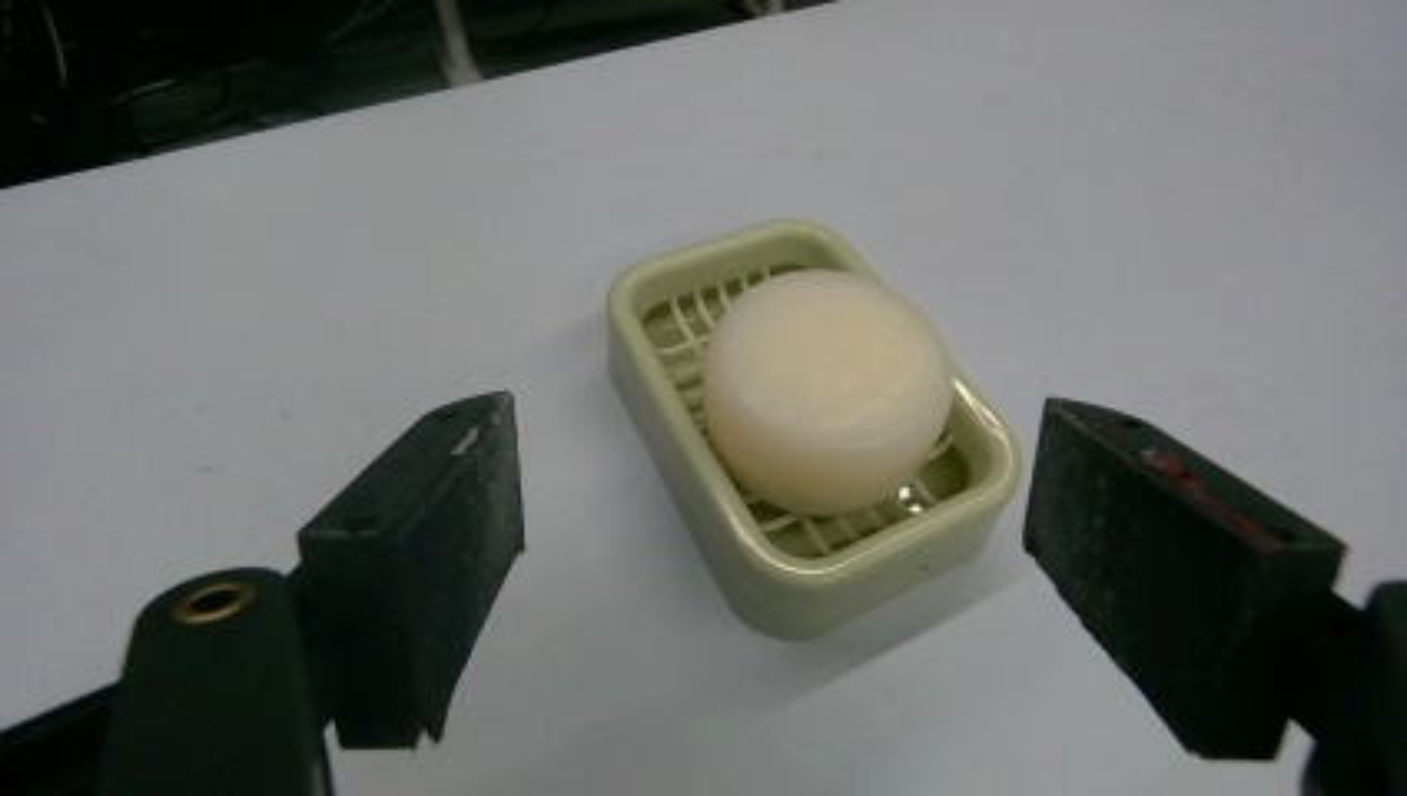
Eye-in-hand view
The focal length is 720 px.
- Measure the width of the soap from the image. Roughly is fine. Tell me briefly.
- I'd say 6 cm.
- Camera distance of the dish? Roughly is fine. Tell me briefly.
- 18 cm, roughly.
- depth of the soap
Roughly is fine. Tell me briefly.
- About 18 cm from the camera.
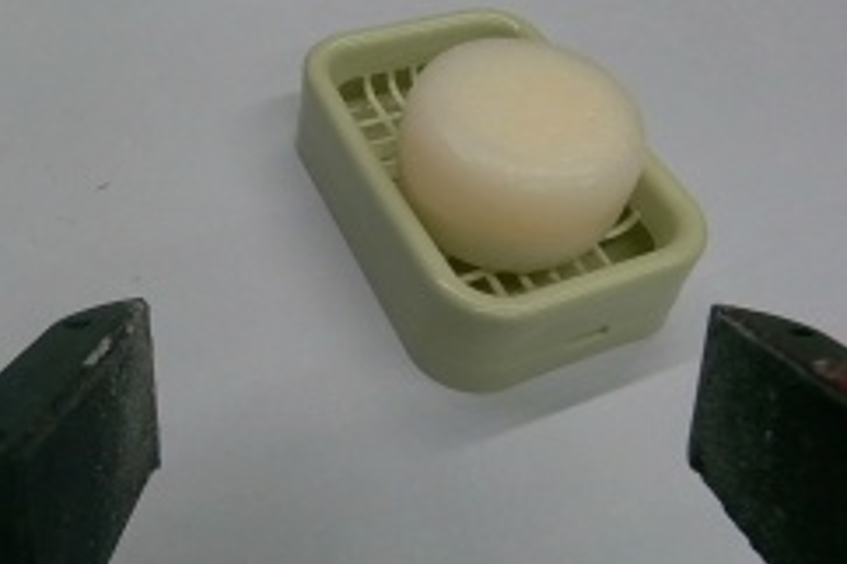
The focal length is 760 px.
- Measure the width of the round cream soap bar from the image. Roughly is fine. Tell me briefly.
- I'd say 6 cm.
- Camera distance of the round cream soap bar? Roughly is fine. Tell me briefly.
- 19 cm, roughly.
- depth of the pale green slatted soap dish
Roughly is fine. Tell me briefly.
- About 21 cm from the camera.
